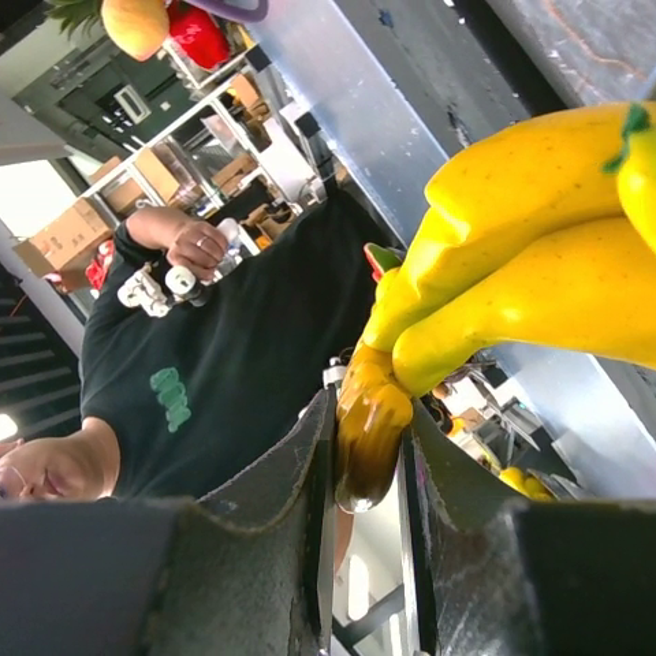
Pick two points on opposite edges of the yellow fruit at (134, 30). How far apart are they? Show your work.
Real span ≈ 7.3 cm
Endpoints: (107, 30), (168, 30)
Span in pixels = 168 - 107 = 61 px
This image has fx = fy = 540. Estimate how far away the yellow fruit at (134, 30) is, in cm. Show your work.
Distance from the camera = focal length × real span / span in pixels = 540 × 7.3 / 61 = 64.6 cm
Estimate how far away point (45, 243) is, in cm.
327.1
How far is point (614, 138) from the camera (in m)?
0.092
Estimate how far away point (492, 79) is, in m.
0.225
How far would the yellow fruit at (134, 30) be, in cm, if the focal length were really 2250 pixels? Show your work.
Distance from the camera = focal length × real span / span in pixels = 2250 × 7.3 / 61 = 269.3 cm
